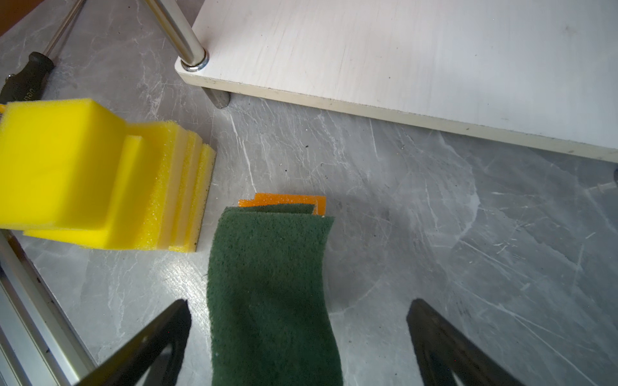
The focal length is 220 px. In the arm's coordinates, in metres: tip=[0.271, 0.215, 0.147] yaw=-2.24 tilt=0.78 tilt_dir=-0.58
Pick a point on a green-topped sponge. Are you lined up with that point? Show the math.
Green-topped sponge: at (256, 291)
Going straight down, the gripper lands at: (307, 304)
Error right in the picture ~ -0.028 m
Error up in the picture ~ 0.006 m
Picture right, in the arm's axes = (cos(yaw), sin(yaw)) = (cos(-2.24), sin(-2.24)) = (-0.620, -0.784)
Picture up, in the arm's axes = (-sin(yaw), cos(yaw)) = (0.784, -0.620)
Move = error right * picture right + error up * picture up = -0.028 * (-0.620, -0.784) + 0.006 * (0.784, -0.620) = (0.022, 0.018) m
New position = tip + move = (0.271, 0.215) + (0.022, 0.018) = (0.293, 0.233) m
Length of the move = sqrt(0.022**2 + 0.018**2) = 0.028 m
Lined up (within 0.02 m)? 0.028 >= 0.02, so no
